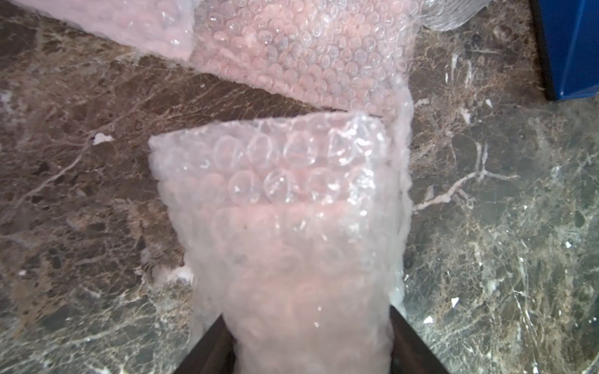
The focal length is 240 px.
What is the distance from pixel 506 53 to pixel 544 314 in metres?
0.23

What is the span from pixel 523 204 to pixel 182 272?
283 mm

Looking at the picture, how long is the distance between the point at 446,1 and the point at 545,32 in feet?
0.38

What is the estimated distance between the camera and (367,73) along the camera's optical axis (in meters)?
0.17

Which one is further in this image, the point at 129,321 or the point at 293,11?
the point at 293,11

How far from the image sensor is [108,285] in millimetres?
130

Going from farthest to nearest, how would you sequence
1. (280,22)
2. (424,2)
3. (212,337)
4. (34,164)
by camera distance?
(424,2)
(280,22)
(34,164)
(212,337)

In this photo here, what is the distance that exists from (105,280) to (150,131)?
0.254 ft

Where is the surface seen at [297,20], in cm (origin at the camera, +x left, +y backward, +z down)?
(0.1, -15.5, -10.3)

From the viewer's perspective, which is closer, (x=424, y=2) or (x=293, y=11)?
(x=293, y=11)

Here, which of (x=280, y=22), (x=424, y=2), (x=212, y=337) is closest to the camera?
(x=212, y=337)

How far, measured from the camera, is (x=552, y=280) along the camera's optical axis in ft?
0.71

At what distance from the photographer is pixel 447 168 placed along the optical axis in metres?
0.19

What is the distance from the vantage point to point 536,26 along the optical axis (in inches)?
8.61

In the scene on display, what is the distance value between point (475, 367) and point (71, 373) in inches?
10.63

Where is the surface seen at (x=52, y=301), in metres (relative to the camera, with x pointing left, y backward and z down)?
(0.122, -0.124, 0.053)

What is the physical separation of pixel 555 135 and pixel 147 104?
0.35 meters

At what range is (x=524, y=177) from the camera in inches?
8.35

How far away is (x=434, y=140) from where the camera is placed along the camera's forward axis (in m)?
0.19

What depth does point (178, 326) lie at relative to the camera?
13.7 cm

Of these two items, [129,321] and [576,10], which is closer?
[129,321]

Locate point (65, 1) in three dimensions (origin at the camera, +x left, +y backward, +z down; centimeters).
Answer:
(12.0, -12.6, -9.0)

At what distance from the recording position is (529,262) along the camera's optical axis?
210 mm
